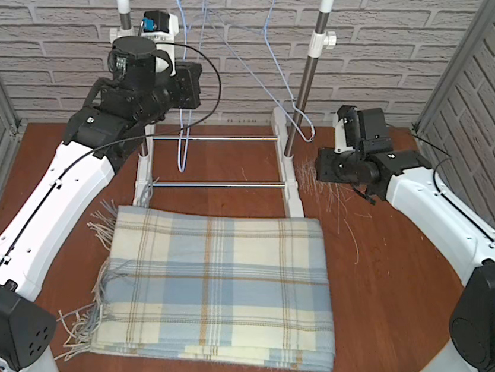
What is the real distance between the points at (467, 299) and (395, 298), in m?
0.471
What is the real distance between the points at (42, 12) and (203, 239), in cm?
64.3
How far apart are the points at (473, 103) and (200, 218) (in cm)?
72.3
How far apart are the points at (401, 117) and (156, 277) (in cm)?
85.3
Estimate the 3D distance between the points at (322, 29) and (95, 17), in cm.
52.6
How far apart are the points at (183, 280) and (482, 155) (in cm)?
75.9
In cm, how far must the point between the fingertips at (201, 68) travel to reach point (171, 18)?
12.2
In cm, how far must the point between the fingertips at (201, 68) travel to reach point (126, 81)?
23.0
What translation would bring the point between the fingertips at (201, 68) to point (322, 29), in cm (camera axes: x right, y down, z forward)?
22.7, -8.8, 7.1
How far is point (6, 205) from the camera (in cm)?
106.1
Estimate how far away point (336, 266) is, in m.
0.956
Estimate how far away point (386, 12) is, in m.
1.002
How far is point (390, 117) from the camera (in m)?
1.239
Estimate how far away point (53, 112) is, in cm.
124.2
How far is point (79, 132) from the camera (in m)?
0.529
